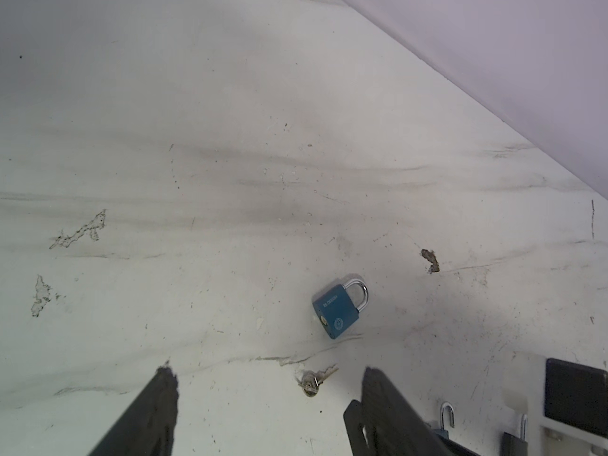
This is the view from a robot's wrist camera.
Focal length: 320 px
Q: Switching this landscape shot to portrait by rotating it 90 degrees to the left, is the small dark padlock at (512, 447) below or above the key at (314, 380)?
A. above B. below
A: A
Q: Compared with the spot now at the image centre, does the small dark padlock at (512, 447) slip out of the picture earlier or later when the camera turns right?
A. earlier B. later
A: B
